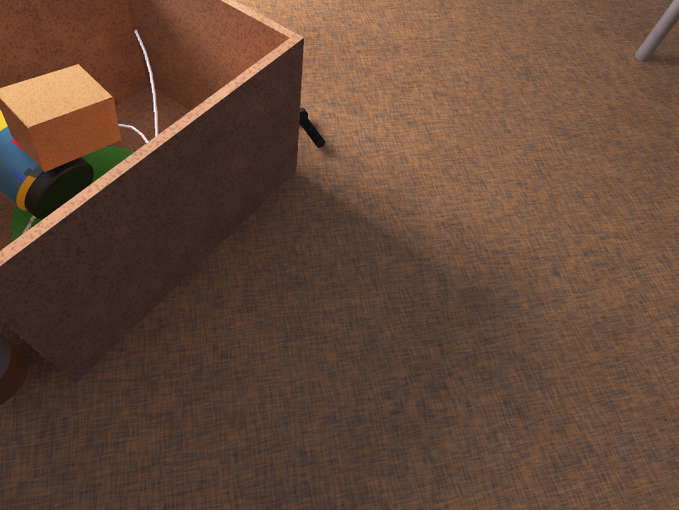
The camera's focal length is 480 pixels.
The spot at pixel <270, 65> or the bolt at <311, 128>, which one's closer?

The spot at pixel <270, 65>.

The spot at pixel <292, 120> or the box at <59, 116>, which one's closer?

The box at <59, 116>.

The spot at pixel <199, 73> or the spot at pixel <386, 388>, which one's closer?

The spot at pixel <386, 388>.

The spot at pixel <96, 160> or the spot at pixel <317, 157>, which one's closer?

The spot at pixel <96, 160>.

